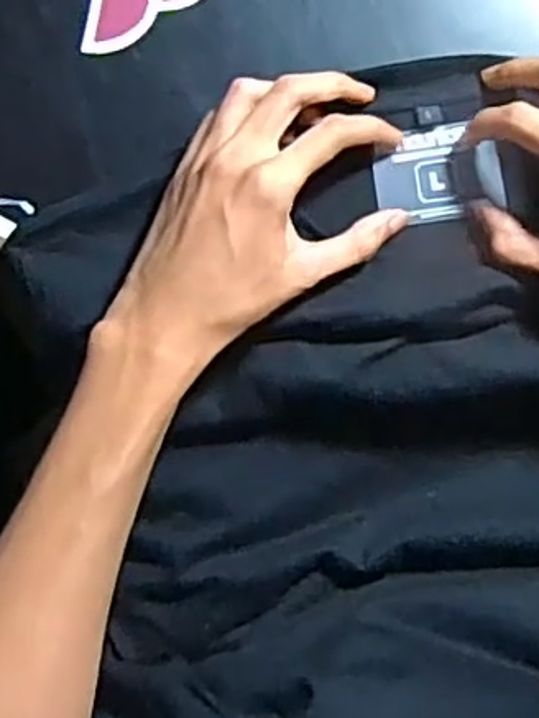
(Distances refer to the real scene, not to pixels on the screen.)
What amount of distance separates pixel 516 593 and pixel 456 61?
0.931 feet

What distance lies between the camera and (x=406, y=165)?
0.483m

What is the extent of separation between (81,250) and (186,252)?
9.0 centimetres

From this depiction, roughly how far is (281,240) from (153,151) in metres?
0.109

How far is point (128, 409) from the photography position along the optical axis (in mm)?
433

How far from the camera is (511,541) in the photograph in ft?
1.687

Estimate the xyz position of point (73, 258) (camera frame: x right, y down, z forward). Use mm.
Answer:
(-107, -56, 507)

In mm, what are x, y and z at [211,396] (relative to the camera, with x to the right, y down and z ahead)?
(-31, 18, 502)

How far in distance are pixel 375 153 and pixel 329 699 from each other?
0.877ft

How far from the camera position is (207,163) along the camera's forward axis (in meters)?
0.439

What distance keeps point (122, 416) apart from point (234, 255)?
89 mm

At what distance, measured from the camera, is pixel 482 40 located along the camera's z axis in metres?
0.484

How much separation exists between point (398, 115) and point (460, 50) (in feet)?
0.176

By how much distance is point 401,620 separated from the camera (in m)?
0.506

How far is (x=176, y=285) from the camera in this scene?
0.442 meters

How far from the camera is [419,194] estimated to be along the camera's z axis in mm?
483

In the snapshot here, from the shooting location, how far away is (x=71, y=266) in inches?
19.93

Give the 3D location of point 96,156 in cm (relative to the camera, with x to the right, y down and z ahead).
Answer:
(-9.6, -11.4, 50.9)
